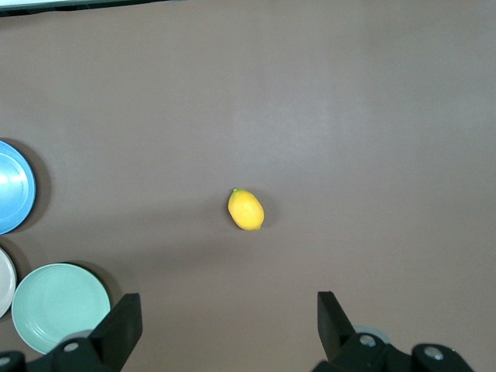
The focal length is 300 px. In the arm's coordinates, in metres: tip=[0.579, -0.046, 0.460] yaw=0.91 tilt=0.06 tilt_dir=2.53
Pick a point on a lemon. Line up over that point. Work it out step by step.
Lemon: at (246, 210)
Where the gripper would land: (243, 205)
Gap right in the picture: about 0.005 m
Gap up in the picture: about -0.009 m
Picture right, in the arm's axes = (cos(yaw), sin(yaw)) = (cos(0.91), sin(0.91)) = (0.614, 0.790)
Picture up, in the arm's axes = (-sin(yaw), cos(yaw)) = (-0.790, 0.614)
Move = gap right * picture right + gap up * picture up = 0.005 * (0.614, 0.790) + (-0.009) * (-0.790, 0.614) = (0.010, -0.002) m
Goal = tip + move = (0.579, -0.046) + (0.010, -0.002) = (0.589, -0.048) m
Distance to move = sqrt(0.010^2 + (-0.002)^2) = 0.010 m
Lined up to begin with (within 0.02 m)? 0.010 < 0.02, so yes
